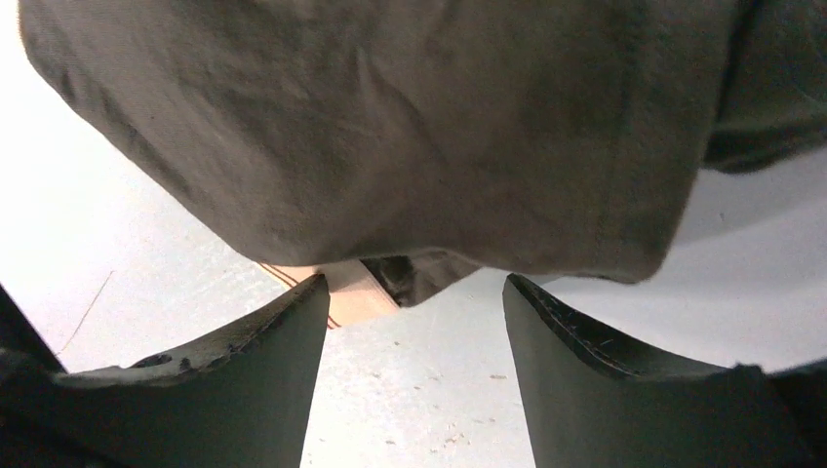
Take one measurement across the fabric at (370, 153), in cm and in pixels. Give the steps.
True size ~ 19.2 cm
Edge pixels: (123, 153), (801, 153)
Size in the image = 801 - 123 = 678 px
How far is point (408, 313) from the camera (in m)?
0.165
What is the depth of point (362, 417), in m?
0.187
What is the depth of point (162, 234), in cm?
18.0
